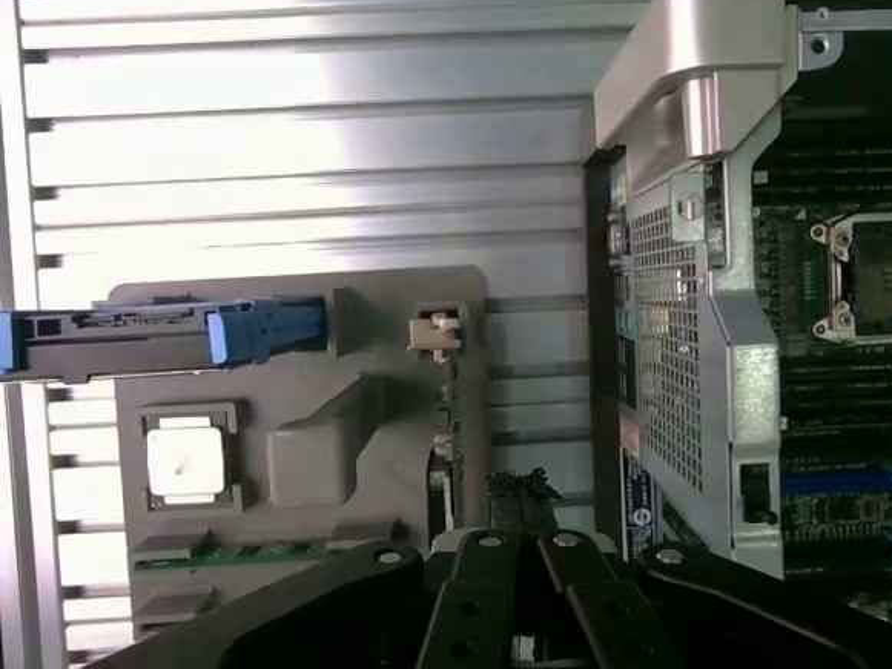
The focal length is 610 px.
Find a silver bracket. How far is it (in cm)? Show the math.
Location: (687, 186)
Edge pixels: (686, 171), (687, 241)
Apparent span = √((687 − 686)² + (241 − 171)²) = 70 px
True span ≈ 2.4 cm
Depth = focal length × true span / apparent span = 610 × 2.4 / 70 = 20.9 cm
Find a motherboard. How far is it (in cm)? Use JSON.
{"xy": [868, 215], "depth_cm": 34.5}
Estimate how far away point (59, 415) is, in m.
0.362
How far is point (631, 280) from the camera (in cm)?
31.0
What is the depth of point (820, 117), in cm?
33.7
